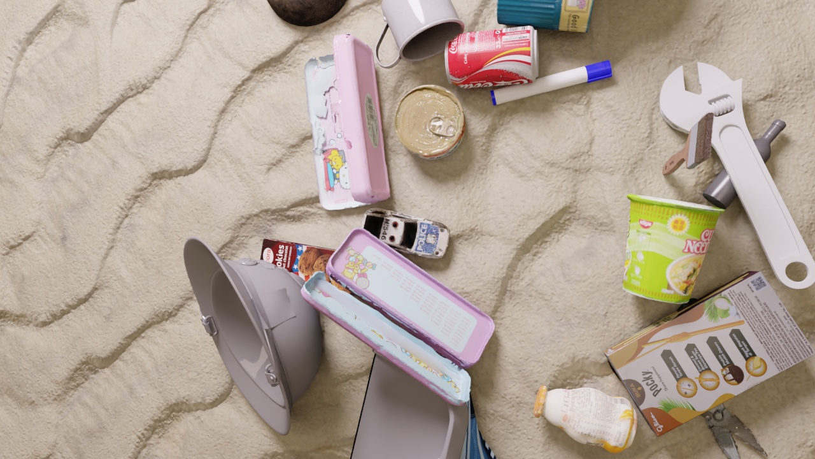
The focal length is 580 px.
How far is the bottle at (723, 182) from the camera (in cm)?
65.7
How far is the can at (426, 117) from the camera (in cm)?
71.8
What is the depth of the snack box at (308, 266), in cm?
74.7
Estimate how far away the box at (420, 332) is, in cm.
66.6
